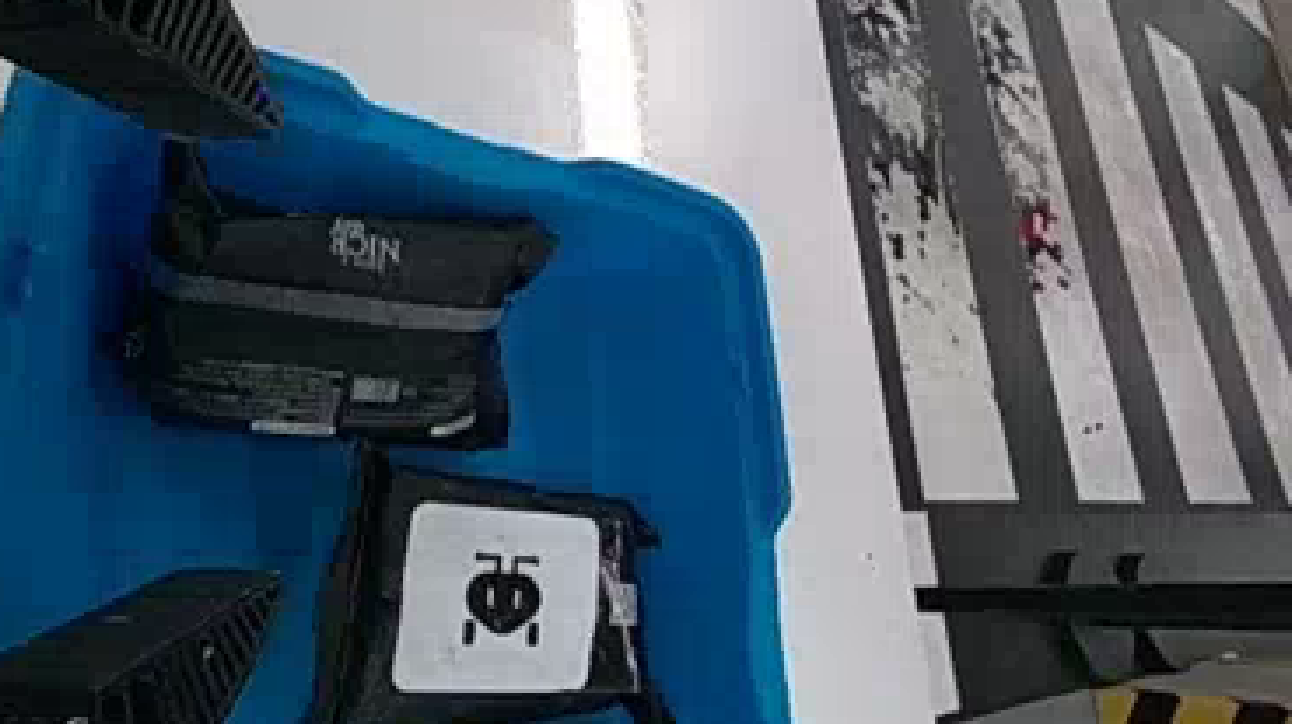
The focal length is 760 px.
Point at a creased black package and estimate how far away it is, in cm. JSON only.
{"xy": [316, 323], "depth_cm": 22.9}
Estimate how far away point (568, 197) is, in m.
0.260
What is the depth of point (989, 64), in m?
2.493
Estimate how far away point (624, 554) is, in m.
0.273
